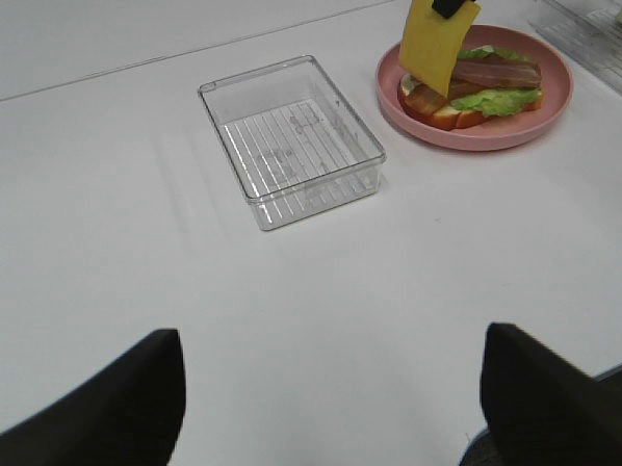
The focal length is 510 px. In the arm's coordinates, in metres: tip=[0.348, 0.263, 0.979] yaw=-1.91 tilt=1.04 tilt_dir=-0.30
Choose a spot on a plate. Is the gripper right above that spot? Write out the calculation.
Plate: pixel (472, 136)
Spot straight below the gripper: below the image
Error right in the image ≈ 0.130 m
Error up in the image ≈ 0.333 m
Image right, in the arm's axes = (cos(yaw), sin(yaw)) = (cos(-1.91), sin(-1.91)) = (-0.333, -0.943)
Image up, in the arm's axes = (-sin(yaw), cos(yaw)) = (0.943, -0.333)
Move = error right × image right + error up × image up = 0.130 × (-0.333, -0.943) + 0.333 × (0.943, -0.333) = (0.271, -0.233) m
Target = tip + move = (0.348, 0.263) + (0.271, -0.233) = (0.619, 0.030) m
Distance to move = √(0.271² + (-0.233)²) = 0.357 m
Lined up (within 0.02 m)? 0.357 ≥ 0.02, so no
